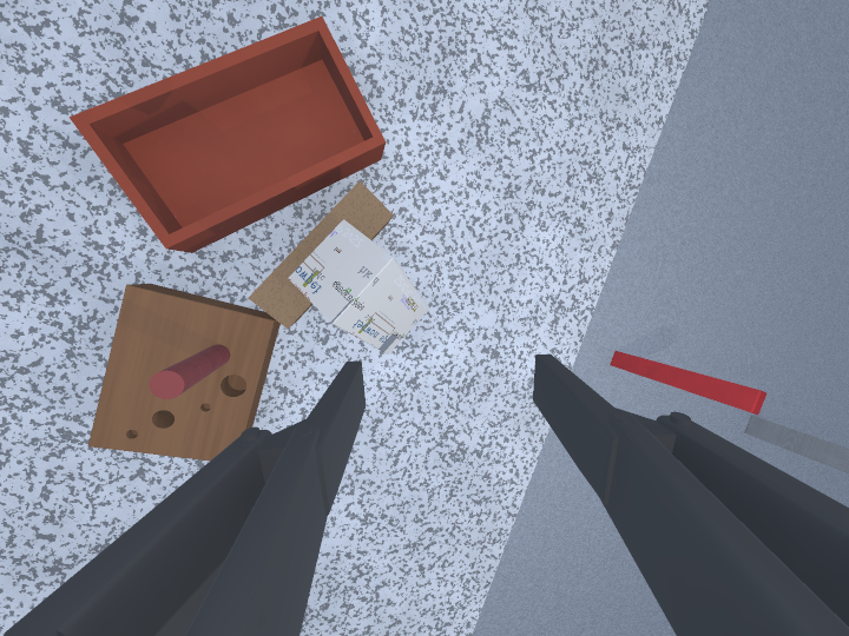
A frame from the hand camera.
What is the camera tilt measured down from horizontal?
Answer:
74 deg
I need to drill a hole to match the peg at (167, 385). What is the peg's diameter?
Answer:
0.6 inches
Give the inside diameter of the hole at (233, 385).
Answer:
0.6 inches
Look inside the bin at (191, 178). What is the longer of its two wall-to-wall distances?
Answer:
5.6 inches
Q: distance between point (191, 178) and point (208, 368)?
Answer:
5.2 inches
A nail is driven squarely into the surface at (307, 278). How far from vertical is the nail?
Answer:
40 deg
